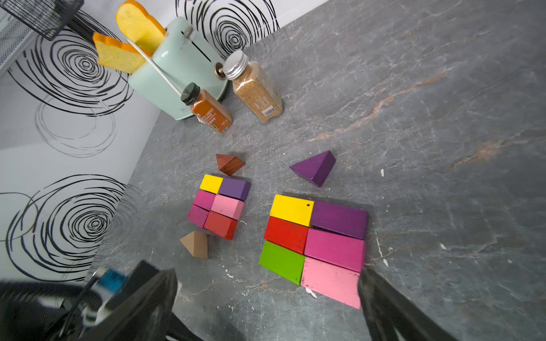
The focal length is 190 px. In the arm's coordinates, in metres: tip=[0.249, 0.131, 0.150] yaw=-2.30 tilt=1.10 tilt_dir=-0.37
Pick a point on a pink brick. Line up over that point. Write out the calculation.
Pink brick: pixel (327, 278)
Where the gripper would land: (343, 283)
Offset right in the picture ≈ -0.017 m
Offset up in the picture ≈ 0.004 m
Picture right, in the arm's axes = (cos(yaw), sin(yaw)) = (cos(-2.30), sin(-2.30)) = (-0.666, -0.746)
Picture up, in the arm's axes = (-sin(yaw), cos(yaw)) = (0.746, -0.666)
Move = offset right × picture right + offset up × picture up = -0.017 × (-0.666, -0.746) + 0.004 × (0.746, -0.666) = (0.014, 0.010) m
New position = tip + move = (0.249, 0.131) + (0.014, 0.010) = (0.263, 0.141) m
Length of the move = √(0.014² + 0.010²) = 0.017 m
Lined up before moving (within 0.02 m)? 0.017 < 0.02, so yes
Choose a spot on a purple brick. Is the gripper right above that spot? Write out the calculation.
Purple brick: pixel (340, 219)
Where the gripper would land: (343, 283)
Offset right in the picture ≈ 0.007 m
Offset up in the picture ≈ 0.058 m
Picture right, in the arm's axes = (cos(yaw), sin(yaw)) = (cos(-2.30), sin(-2.30)) = (-0.666, -0.746)
Picture up, in the arm's axes = (-sin(yaw), cos(yaw)) = (0.746, -0.666)
Move = offset right × picture right + offset up × picture up = 0.007 × (-0.666, -0.746) + 0.058 × (0.746, -0.666) = (0.039, -0.044) m
New position = tip + move = (0.249, 0.131) + (0.039, -0.044) = (0.288, 0.087) m
Length of the move = √(0.039² + (-0.044)²) = 0.059 m
Lined up (within 0.02 m)? 0.059 ≥ 0.02, so no
